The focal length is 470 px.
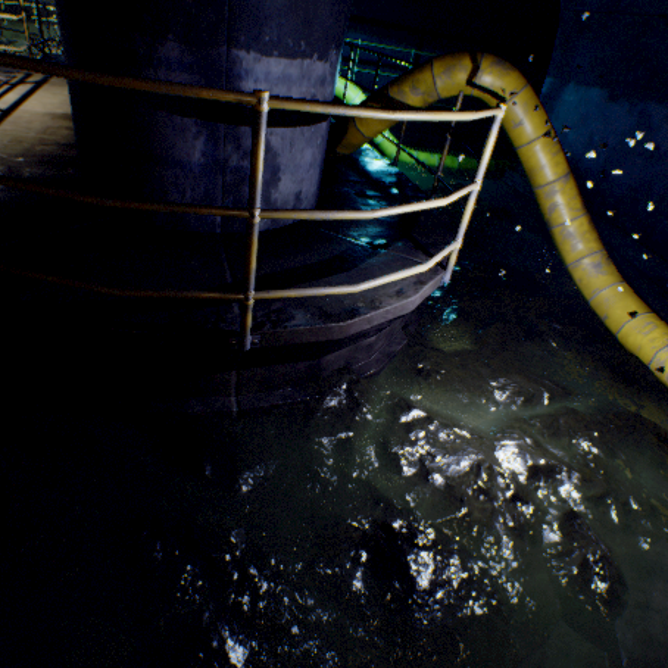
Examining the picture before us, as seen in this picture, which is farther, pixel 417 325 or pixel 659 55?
pixel 659 55

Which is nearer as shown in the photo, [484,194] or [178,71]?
[178,71]

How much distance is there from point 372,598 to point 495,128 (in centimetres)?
298

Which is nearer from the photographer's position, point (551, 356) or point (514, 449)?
point (514, 449)

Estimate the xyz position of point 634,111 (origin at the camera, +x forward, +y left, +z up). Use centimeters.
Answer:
(644, -414, 307)

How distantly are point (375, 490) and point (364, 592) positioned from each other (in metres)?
0.63

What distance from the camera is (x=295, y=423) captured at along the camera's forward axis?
3268 millimetres

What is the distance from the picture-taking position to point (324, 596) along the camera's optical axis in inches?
95.4

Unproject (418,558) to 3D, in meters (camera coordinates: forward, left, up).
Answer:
(2.45, -0.44, -1.15)

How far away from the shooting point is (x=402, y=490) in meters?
2.97

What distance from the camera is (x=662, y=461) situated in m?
3.55

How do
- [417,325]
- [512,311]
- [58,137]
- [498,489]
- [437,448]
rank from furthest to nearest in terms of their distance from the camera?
[58,137] → [512,311] → [417,325] → [437,448] → [498,489]

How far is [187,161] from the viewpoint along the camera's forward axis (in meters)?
3.37

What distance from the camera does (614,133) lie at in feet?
22.2

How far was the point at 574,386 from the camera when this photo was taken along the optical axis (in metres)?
4.19

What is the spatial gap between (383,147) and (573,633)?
9191 mm

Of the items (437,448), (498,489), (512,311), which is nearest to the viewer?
(498,489)

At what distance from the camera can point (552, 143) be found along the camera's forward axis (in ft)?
15.7

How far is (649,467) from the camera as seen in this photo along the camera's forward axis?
354 cm

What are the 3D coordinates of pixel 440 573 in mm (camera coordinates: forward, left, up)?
(2454, -551, -1232)

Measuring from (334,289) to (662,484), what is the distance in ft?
9.20

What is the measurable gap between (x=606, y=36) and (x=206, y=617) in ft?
28.0

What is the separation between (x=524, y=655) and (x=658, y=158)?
20.7 ft
